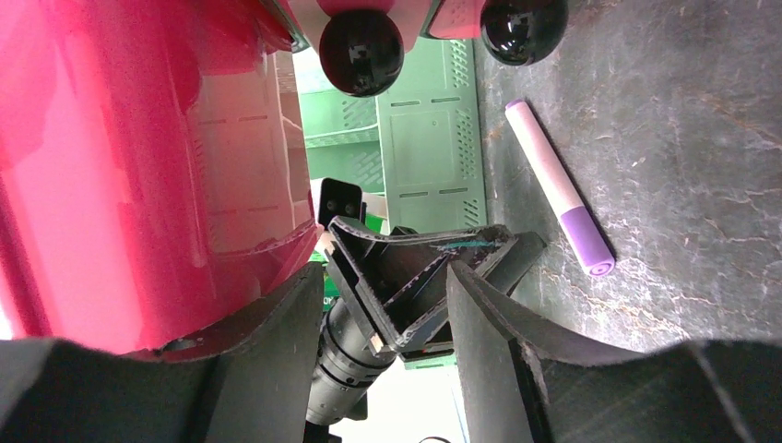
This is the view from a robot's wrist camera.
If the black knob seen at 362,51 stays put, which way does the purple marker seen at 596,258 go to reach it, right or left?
left
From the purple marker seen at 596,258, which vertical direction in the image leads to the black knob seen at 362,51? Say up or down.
up
